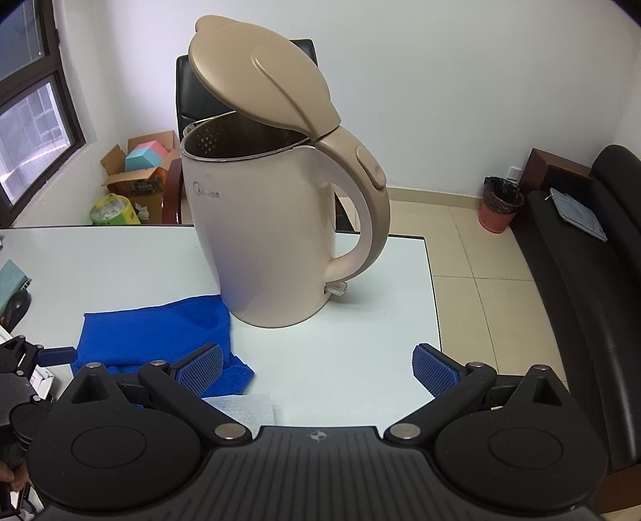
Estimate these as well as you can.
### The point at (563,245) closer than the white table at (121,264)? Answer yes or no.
no

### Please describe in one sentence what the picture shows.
A beige electric kettle with its lid open stands on a white table beside a blue cloth, with a black gripper in the foreground and a black sofa and a red waste bin in the background.

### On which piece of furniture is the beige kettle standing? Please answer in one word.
Table

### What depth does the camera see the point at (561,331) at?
105.0 cm

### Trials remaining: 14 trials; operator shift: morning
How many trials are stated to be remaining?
14 trials

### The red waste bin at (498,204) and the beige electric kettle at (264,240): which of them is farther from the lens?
the red waste bin

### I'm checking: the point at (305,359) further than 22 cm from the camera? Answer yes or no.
yes

